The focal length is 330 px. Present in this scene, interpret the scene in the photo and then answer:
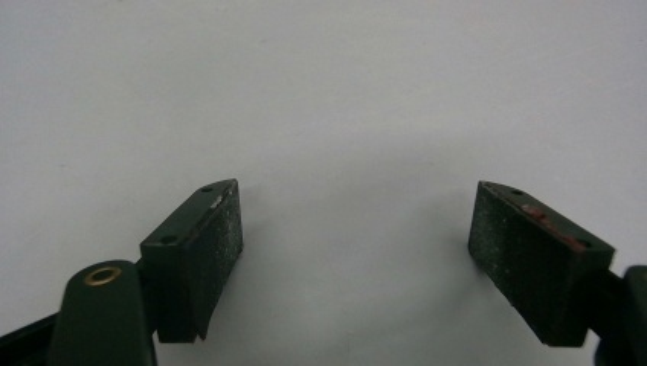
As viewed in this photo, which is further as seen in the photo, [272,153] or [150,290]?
[272,153]

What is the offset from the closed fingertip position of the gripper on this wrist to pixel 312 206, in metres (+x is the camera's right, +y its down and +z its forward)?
(-0.014, 0.002, 0.019)

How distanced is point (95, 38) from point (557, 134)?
212 millimetres

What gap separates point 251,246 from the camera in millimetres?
128

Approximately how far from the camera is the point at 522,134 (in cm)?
14.0

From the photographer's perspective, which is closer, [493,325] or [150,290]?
[150,290]

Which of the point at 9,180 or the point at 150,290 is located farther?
the point at 9,180

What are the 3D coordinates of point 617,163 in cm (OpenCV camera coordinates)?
(12.1, -0.8, 13.5)

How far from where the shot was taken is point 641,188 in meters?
0.132

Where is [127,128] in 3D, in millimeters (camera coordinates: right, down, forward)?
(-84, -23, 141)

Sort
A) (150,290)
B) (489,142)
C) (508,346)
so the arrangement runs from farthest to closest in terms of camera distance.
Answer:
1. (489,142)
2. (508,346)
3. (150,290)

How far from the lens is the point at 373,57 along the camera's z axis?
0.500 ft

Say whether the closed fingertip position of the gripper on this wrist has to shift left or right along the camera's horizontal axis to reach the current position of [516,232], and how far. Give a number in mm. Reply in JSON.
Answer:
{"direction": "right", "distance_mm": 38}

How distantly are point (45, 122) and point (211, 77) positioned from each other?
7.2cm

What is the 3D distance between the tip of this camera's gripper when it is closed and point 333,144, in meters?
0.036

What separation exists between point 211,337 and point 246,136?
79 mm

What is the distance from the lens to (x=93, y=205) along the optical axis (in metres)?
0.132

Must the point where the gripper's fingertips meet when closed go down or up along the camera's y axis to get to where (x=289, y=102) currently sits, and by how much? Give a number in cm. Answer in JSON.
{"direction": "up", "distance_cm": 4.3}

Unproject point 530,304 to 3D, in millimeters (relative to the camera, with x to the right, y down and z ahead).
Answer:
(49, 29, 78)

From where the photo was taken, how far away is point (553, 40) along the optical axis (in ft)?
0.509

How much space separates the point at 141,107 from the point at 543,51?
184 millimetres

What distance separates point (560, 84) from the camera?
0.146 metres

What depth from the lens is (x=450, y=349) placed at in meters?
0.118

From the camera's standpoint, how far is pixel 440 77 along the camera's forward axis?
0.487ft

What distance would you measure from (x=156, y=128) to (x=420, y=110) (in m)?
0.114

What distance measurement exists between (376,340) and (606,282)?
7.4 cm

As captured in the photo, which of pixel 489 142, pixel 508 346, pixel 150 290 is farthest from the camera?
pixel 489 142
